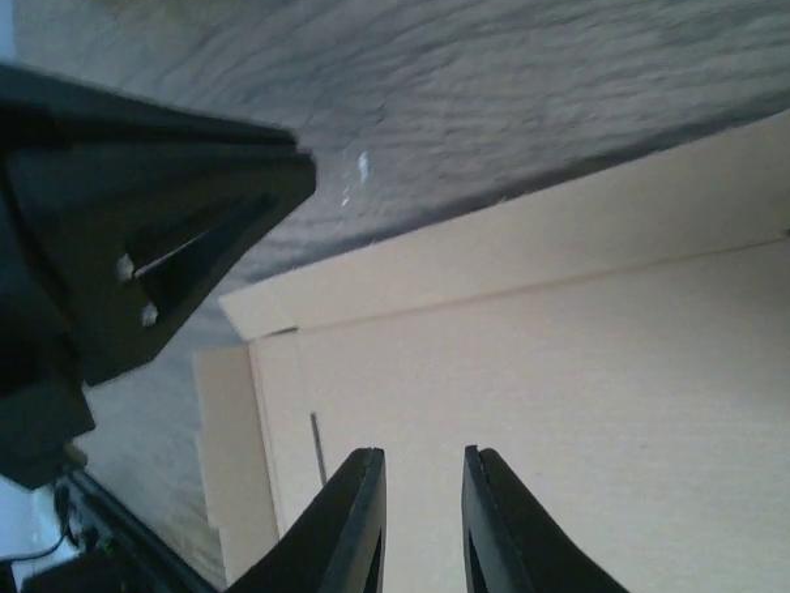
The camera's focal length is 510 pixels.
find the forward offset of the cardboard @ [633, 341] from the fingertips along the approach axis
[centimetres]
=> 5.7 cm
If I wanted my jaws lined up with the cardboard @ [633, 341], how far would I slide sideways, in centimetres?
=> right by 6.1 cm
